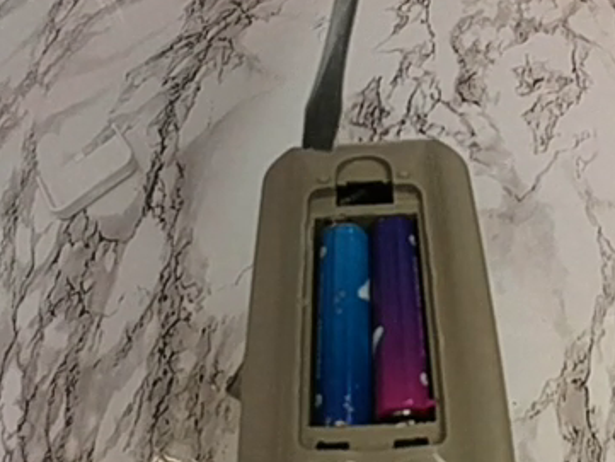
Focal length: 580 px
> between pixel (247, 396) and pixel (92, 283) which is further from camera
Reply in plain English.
Farther: pixel (92, 283)
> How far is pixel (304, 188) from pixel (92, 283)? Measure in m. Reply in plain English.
It comes to 0.188 m.
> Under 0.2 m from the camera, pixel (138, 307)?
no
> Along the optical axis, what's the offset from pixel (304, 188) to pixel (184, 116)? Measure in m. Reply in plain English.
Approximately 0.202 m.
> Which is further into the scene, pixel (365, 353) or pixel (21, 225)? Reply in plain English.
That would be pixel (21, 225).
